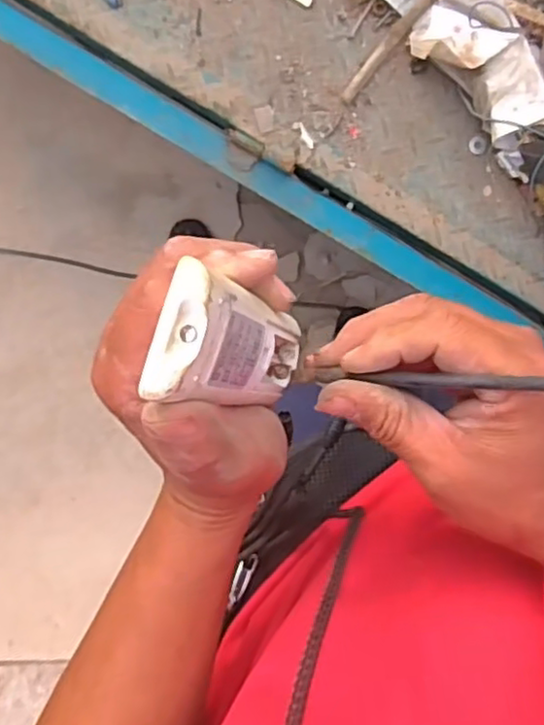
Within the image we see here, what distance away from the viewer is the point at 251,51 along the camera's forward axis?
778mm

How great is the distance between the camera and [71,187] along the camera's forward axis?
134.1cm

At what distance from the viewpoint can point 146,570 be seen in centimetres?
33.4

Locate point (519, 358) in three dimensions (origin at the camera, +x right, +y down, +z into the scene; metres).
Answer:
(0.102, -0.003, 0.264)

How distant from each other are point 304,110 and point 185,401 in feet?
2.159

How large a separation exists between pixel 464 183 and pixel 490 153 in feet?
0.158

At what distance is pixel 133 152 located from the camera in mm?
1308

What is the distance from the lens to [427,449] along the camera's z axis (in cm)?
28.3

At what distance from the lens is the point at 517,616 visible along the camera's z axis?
0.304 m

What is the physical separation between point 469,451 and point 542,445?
0.030 m

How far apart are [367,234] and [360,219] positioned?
0.071 feet

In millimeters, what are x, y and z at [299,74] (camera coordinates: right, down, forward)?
(37, -353, 784)

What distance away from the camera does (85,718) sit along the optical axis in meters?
0.340

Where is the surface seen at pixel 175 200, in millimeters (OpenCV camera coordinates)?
(-186, -330, 1332)

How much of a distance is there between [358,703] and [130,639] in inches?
4.62

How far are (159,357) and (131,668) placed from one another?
0.662ft

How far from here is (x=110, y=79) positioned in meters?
0.795

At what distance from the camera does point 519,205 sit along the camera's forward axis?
2.653 feet
